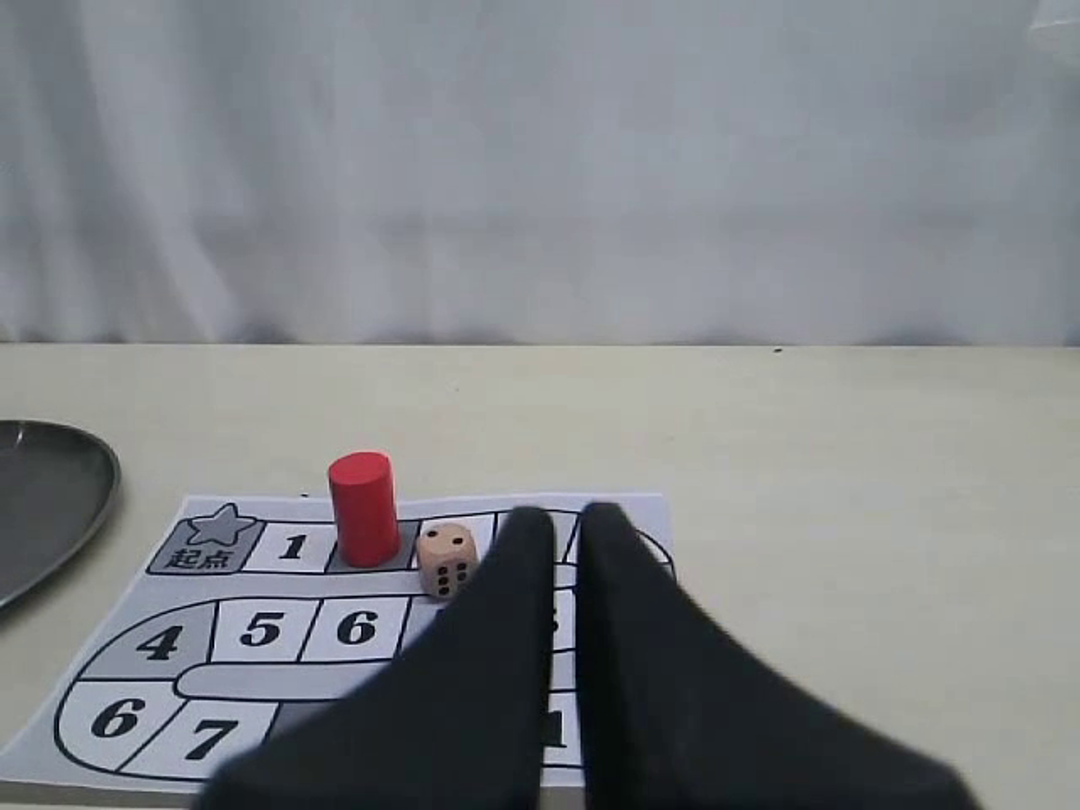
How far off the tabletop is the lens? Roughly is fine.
Around 293 mm
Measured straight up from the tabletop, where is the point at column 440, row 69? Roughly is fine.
Around 233 mm
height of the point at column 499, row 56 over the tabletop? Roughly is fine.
Around 242 mm
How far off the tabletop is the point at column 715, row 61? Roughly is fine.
Around 236 mm
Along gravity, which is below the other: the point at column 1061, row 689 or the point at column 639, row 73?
The point at column 1061, row 689
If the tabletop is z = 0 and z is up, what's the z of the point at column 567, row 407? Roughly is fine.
Around 0 mm
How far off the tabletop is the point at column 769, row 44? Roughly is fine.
Around 247 mm
